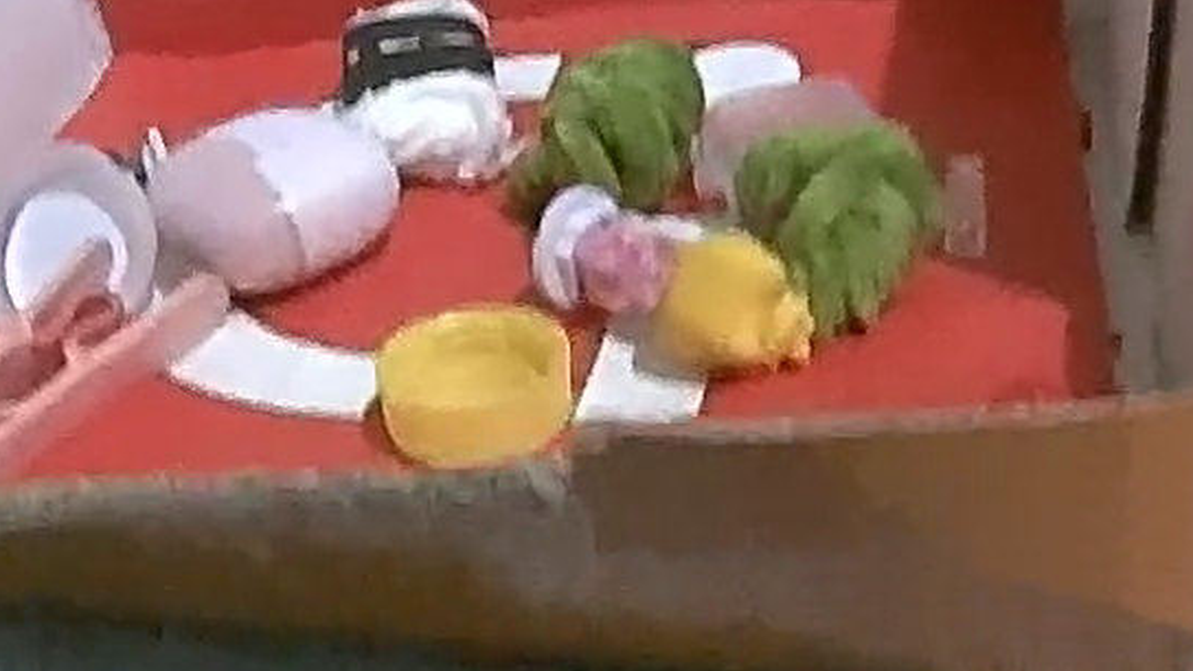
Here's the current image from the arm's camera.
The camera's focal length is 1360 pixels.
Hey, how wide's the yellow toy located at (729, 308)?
22 mm.
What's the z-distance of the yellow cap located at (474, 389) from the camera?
206 mm.
